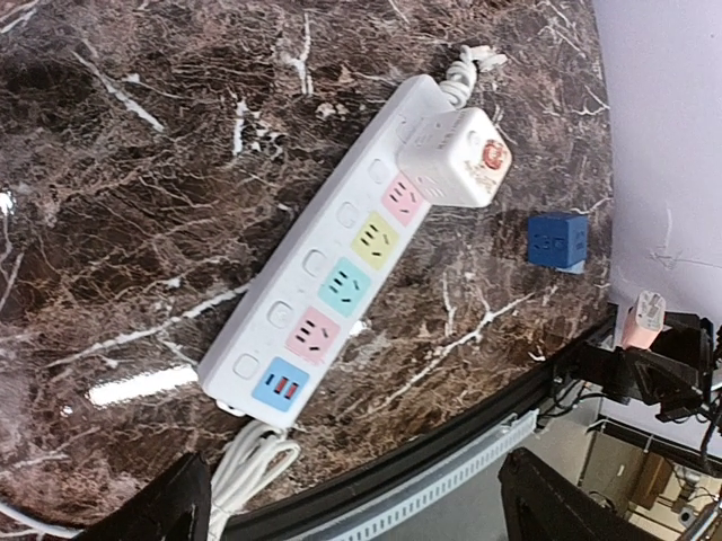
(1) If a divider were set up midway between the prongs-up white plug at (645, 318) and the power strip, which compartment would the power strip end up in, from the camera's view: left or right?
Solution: left
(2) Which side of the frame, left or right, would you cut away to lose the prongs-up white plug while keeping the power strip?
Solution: right
